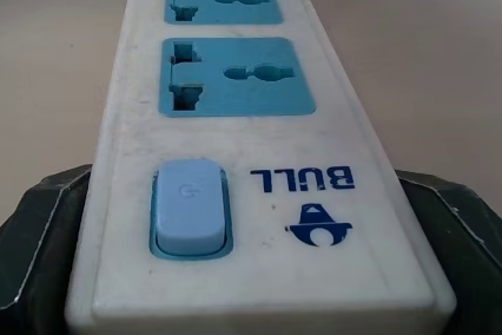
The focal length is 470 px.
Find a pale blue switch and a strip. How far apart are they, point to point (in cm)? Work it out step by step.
Pale blue switch: pixel (189, 204), depth ≈ 6.9 cm
Strip: pixel (237, 125), depth ≈ 8.7 cm
Offset in the image plane ≈ 1.5 cm
Depth offset = 8.7 − 6.9 = 1.8 cm
Distance = √(offset in the image plane² + depth offset²) = √(1.5² + 1.8²) = 2.3 cm
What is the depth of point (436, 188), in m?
0.076
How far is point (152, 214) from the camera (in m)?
0.071
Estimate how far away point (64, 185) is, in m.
0.081
